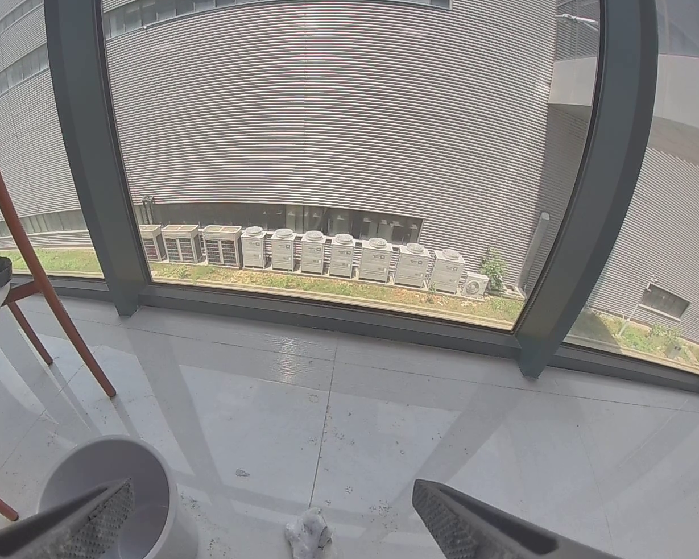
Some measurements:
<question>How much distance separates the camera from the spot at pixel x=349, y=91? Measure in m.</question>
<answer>0.708 m.</answer>
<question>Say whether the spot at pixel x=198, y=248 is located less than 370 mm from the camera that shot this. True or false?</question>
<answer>False.</answer>
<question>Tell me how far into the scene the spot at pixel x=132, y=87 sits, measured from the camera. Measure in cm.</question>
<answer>67.0 cm.</answer>
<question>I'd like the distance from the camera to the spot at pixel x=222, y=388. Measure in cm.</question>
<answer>69.2 cm.</answer>
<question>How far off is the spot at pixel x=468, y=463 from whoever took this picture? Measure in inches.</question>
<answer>24.1 in.</answer>
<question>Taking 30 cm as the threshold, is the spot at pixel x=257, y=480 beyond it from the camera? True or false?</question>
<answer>True.</answer>
